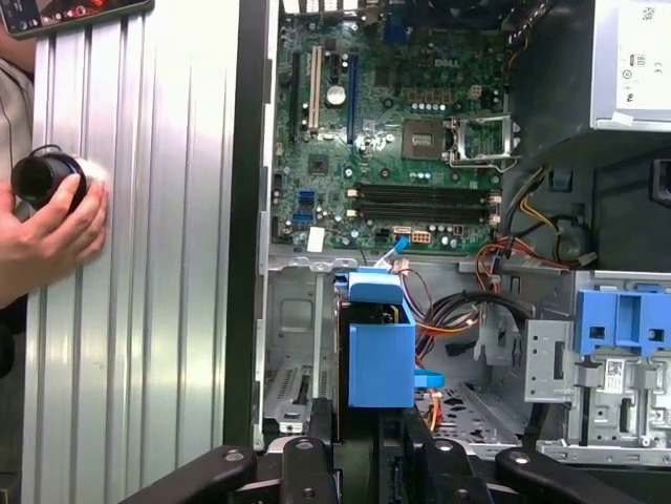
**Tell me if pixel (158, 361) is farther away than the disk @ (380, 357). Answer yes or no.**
yes

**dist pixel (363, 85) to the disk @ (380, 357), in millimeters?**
~382 millimeters

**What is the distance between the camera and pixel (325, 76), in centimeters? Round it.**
~44 centimeters

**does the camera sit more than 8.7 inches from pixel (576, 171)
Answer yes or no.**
yes

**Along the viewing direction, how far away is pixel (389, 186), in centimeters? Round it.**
~44 centimeters

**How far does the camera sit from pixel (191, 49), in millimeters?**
~460 millimeters

